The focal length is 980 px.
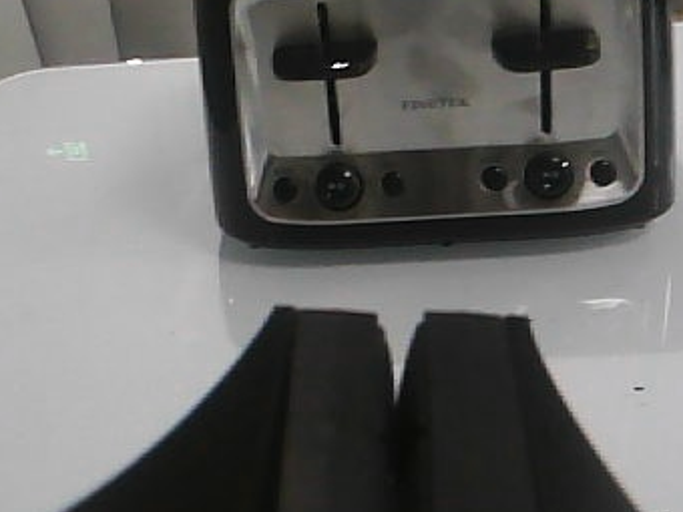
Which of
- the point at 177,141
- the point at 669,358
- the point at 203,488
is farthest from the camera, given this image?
the point at 177,141

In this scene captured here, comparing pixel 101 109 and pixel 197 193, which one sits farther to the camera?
pixel 101 109

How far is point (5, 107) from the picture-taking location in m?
0.845

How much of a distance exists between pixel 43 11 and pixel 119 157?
919mm

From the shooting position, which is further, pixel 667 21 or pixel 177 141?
pixel 177 141

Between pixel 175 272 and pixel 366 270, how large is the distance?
0.109 m

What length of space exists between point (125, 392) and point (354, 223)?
0.149m

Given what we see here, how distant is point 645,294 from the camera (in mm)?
504

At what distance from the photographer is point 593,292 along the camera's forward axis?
511 mm

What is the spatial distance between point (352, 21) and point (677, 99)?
34.1cm

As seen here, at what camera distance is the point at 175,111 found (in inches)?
31.54

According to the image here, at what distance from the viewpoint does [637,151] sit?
1.705 feet

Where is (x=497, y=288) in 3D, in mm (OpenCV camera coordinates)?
(82, 17, 521)

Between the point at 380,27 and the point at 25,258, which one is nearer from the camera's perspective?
the point at 380,27

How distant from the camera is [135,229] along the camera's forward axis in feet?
2.041

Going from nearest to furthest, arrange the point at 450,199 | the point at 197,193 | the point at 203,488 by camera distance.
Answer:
the point at 203,488 < the point at 450,199 < the point at 197,193

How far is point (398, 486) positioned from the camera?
9.0 cm

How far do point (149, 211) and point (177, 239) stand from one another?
0.157 feet

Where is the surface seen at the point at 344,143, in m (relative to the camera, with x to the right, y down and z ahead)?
(0.002, -0.061, 0.534)

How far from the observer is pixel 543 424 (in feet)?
0.311

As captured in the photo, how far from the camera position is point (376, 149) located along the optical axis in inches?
21.03

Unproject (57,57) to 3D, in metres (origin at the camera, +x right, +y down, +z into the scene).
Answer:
(-0.448, -0.315, 1.566)

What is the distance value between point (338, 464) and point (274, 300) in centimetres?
44.6
